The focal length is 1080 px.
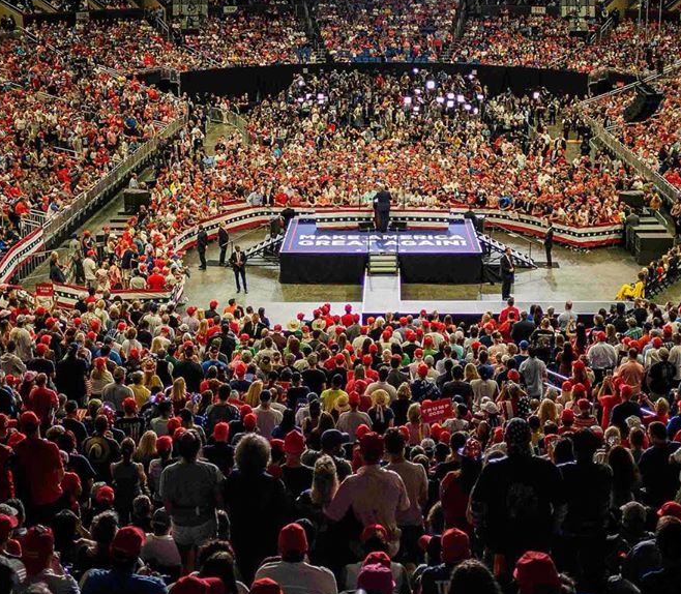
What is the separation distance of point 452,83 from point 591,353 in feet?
109

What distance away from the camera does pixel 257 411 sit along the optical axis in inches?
406

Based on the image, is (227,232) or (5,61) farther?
(5,61)

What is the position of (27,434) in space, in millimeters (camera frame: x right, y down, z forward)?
(-2329, 1020, 8156)

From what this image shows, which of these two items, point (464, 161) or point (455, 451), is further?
point (464, 161)

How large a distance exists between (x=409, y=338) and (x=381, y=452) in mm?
9423

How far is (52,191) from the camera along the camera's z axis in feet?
98.4

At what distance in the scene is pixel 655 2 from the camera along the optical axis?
50.8 m

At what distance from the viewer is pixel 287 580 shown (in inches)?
221

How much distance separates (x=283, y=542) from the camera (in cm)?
571

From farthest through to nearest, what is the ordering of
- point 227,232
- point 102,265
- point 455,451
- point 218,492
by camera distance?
point 227,232, point 102,265, point 455,451, point 218,492

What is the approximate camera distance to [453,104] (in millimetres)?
41565

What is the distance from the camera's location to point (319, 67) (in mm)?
49036

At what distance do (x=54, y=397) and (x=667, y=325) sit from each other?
9431 millimetres

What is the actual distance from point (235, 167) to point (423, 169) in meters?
5.97

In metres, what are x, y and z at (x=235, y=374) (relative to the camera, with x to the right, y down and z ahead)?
(-1.32, 0.97, 13.73)

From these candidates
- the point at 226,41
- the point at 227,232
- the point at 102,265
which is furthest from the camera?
the point at 226,41

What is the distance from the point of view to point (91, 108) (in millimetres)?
37500

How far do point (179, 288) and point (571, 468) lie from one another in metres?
19.5

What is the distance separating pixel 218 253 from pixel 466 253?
25.3ft

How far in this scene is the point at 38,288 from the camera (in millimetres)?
23347

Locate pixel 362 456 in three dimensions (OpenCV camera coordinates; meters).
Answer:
(0.15, 1.05, 7.11)

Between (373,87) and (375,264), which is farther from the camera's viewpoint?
(373,87)
